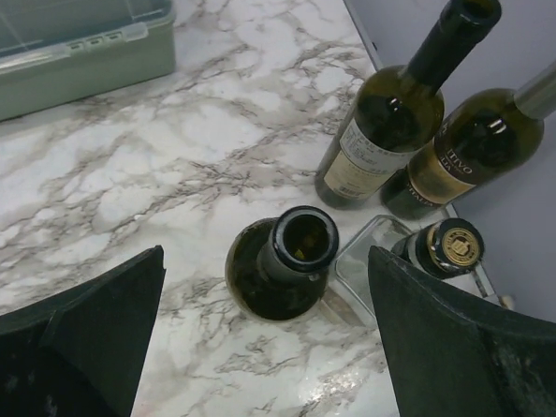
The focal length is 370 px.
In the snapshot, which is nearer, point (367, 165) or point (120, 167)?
point (367, 165)

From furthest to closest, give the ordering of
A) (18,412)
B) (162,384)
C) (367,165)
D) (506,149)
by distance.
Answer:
(162,384)
(367,165)
(506,149)
(18,412)

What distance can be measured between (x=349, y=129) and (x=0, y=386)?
0.297 m

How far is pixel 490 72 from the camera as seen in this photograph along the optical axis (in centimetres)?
40.9

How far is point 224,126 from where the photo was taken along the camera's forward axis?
48.8 centimetres

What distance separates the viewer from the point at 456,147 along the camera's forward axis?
313mm

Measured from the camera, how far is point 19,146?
1.484 ft

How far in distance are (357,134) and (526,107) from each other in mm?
124

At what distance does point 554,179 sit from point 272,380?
1.208ft

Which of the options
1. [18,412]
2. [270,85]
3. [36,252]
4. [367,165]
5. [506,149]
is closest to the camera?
[18,412]

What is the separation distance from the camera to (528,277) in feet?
1.465

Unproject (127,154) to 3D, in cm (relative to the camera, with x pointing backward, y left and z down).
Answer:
(-46.4, 19.0, -6.9)

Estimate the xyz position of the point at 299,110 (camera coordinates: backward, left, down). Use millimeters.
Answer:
(-507, -29, -136)

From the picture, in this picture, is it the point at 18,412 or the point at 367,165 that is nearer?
the point at 18,412

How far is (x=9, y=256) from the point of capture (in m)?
0.415

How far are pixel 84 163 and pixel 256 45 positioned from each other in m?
0.287

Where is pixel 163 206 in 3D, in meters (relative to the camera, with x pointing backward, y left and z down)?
(-0.449, 0.140, -0.002)

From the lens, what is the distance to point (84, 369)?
9.0 cm

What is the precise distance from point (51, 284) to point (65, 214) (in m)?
0.082

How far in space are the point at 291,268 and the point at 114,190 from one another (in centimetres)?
36.3

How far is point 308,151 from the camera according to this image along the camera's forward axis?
1.607ft

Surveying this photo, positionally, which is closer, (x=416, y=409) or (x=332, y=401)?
(x=416, y=409)

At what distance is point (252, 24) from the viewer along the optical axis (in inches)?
21.28
